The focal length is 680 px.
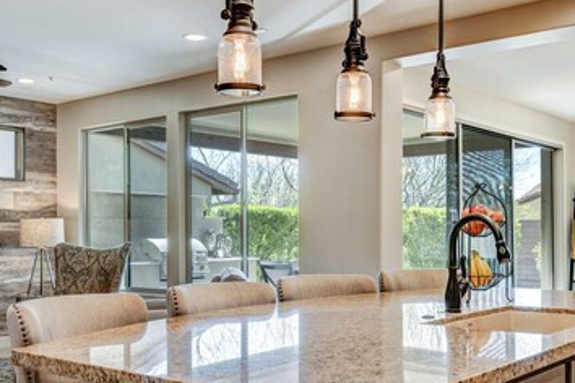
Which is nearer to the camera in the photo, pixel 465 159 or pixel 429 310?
pixel 429 310

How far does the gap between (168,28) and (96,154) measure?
9.63 ft

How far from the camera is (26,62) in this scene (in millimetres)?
5737

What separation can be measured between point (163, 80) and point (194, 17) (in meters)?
2.01

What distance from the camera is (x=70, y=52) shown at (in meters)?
5.43

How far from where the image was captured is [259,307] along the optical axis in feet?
8.17

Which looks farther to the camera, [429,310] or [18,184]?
[18,184]

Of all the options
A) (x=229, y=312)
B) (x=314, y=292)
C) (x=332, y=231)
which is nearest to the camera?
(x=229, y=312)

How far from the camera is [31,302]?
1929 millimetres

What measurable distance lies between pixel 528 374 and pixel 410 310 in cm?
88

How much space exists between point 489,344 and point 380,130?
329 cm

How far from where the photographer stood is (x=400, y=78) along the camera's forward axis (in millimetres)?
5098

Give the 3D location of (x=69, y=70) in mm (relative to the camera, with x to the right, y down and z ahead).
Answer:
(-1895, -1046, 6030)

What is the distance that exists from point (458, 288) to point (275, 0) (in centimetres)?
243

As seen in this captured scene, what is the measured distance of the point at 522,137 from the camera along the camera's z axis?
25.1 ft

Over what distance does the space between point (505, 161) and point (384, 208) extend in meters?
3.12

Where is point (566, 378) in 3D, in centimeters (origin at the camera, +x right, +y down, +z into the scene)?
(73, 49, 177)

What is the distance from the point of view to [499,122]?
710 centimetres

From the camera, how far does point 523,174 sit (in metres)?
7.90

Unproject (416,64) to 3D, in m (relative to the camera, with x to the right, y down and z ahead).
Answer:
(0.93, -0.91, 4.96)

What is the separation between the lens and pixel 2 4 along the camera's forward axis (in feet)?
14.0

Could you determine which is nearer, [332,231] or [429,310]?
[429,310]

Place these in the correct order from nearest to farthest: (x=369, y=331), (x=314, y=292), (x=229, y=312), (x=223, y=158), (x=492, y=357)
(x=492, y=357), (x=369, y=331), (x=229, y=312), (x=314, y=292), (x=223, y=158)
